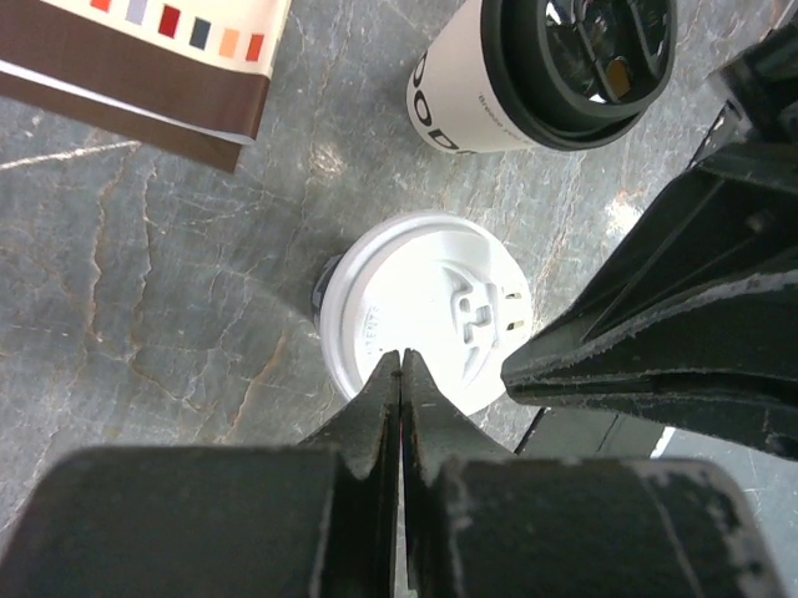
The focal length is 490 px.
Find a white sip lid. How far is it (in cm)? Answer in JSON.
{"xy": [428, 283], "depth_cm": 18.3}
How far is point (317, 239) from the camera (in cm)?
27.4
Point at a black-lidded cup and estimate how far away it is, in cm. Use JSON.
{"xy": [519, 74], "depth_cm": 18.1}
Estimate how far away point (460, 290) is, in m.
0.190
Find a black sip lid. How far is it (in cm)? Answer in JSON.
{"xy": [589, 62], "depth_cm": 18.2}
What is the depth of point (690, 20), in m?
0.361
